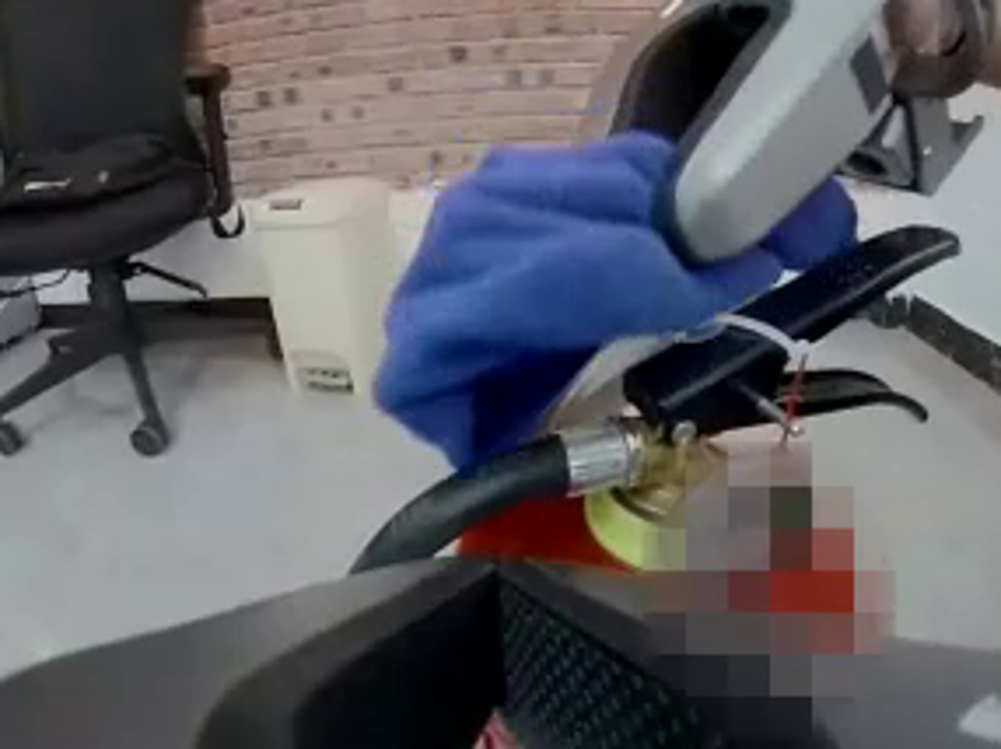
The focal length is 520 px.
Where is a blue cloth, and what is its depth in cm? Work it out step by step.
Location: (540, 257)
Edges: (526, 153), (634, 333)
Size in the image = sqrt((634 - 526)^2 + (333 - 153)^2) = 210 px
Actual size: about 4.6 cm
Depth = focal length * actual size / size in the image = 520 * 4.6 / 210 = 11.4 cm
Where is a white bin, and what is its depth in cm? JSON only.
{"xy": [323, 239], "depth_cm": 89.4}
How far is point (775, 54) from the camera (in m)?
0.12
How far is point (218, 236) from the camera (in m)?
1.15
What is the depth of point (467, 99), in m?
1.21
